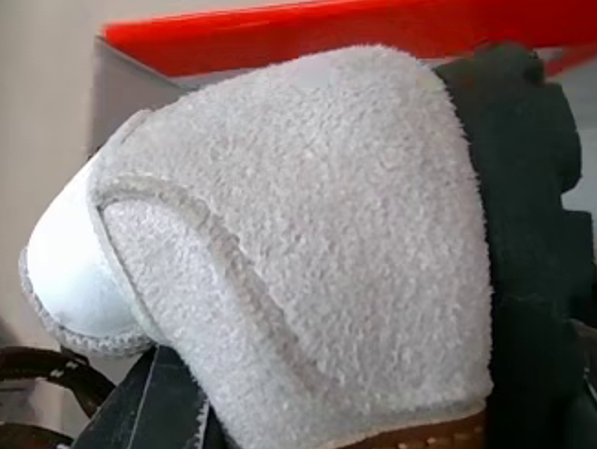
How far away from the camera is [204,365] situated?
67mm

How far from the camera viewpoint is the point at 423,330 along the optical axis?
2.62 inches

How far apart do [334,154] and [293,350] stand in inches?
0.77

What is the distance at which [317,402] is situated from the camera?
0.065m

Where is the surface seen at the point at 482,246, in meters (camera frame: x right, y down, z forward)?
(0.018, 0.002, 0.071)

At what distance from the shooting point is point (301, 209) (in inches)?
2.69

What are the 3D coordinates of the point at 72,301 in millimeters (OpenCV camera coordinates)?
(-25, 9, 80)

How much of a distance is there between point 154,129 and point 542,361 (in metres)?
0.047

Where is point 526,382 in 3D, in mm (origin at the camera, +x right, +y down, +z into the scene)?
(24, 16, 73)

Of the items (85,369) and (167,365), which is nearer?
(167,365)

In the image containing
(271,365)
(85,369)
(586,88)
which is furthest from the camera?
(586,88)

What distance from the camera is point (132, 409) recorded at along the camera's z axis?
7.2cm

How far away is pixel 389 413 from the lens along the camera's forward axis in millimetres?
66

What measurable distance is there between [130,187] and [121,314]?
0.051ft

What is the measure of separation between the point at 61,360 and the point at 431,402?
53mm

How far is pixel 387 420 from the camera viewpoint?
0.066 metres

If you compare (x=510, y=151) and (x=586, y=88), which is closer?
(x=510, y=151)

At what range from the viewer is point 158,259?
6.9 cm

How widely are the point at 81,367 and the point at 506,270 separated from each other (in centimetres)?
5.6

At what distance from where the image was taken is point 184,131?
7.6 centimetres

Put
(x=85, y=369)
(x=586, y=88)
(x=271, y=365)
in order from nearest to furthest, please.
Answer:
(x=271, y=365) < (x=85, y=369) < (x=586, y=88)

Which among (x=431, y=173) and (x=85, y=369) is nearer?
(x=431, y=173)
